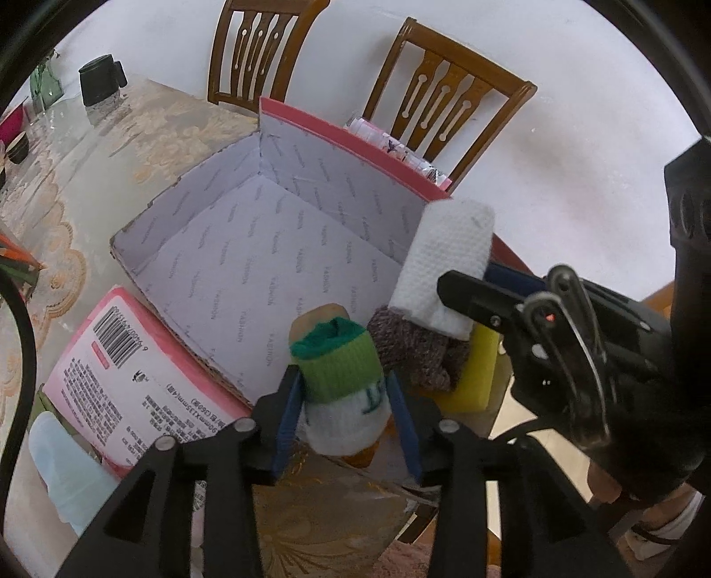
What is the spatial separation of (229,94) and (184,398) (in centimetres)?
108.4

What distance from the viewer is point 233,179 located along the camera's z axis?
22.5 cm

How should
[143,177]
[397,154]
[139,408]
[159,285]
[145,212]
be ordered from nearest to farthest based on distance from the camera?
1. [139,408]
2. [145,212]
3. [159,285]
4. [143,177]
5. [397,154]

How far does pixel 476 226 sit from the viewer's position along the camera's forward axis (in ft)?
0.430

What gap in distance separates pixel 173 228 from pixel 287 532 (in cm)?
25.5

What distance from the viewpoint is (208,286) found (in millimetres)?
192

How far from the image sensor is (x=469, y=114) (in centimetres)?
55.5

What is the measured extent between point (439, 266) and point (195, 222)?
0.672ft

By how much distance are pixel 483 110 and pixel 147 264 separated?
2.826ft

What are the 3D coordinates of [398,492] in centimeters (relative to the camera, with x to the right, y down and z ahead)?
(3.0, 10.4, 12.2)

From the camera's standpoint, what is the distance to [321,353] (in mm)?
108

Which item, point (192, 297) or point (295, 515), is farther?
point (192, 297)

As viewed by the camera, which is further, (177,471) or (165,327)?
(165,327)

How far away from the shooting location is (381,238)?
235mm

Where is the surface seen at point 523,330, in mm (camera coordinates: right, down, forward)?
(64, 9, 82)

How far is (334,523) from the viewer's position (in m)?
0.148

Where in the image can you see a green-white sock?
(342,378)

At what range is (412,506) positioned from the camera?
0.537 ft
